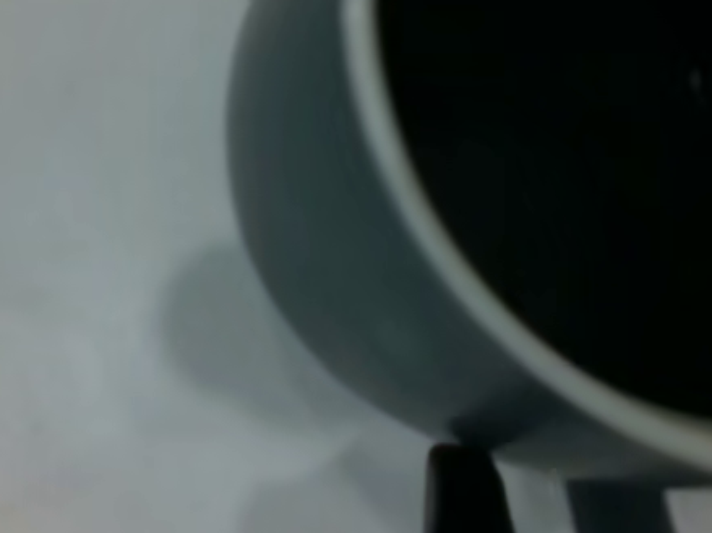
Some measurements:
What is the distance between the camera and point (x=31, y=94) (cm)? 18
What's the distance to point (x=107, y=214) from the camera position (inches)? 7
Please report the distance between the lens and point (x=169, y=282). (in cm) 18
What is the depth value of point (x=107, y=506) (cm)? 18
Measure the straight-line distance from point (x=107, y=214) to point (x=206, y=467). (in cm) 5
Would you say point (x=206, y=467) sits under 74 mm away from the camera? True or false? False.
